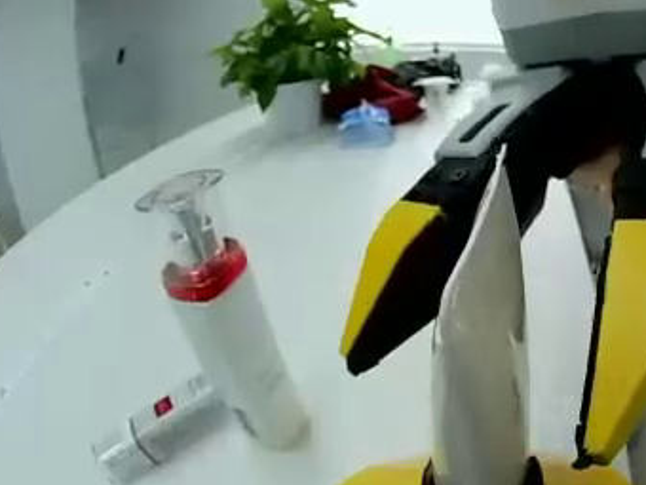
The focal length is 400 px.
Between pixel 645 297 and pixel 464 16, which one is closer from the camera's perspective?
pixel 645 297

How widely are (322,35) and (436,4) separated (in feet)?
4.565

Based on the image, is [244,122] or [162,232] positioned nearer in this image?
[162,232]

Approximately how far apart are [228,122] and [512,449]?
1.394 m

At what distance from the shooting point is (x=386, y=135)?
0.775m

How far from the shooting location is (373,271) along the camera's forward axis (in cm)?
10.8

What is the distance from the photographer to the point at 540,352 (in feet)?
0.825

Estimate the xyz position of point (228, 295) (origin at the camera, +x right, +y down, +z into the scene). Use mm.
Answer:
(-45, 23, 182)

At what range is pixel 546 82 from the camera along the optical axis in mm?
121

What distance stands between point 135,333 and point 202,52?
2508mm

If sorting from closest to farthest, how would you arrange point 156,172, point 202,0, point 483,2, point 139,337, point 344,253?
point 139,337, point 344,253, point 156,172, point 483,2, point 202,0

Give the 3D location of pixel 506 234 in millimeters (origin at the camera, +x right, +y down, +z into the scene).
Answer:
(36, -2, 74)

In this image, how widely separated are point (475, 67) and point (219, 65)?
1595mm

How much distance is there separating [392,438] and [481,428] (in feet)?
0.554

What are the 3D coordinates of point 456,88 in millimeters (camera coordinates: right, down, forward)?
(445, -567, 1329)

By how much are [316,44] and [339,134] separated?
0.227 meters

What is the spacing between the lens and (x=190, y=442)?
24.9 centimetres

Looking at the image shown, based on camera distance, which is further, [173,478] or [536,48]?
[173,478]

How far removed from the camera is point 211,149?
1.010 metres

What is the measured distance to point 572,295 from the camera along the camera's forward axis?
0.296m

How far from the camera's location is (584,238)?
372 millimetres

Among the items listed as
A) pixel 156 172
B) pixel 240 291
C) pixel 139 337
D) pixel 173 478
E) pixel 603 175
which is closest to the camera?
pixel 603 175

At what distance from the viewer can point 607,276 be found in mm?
59
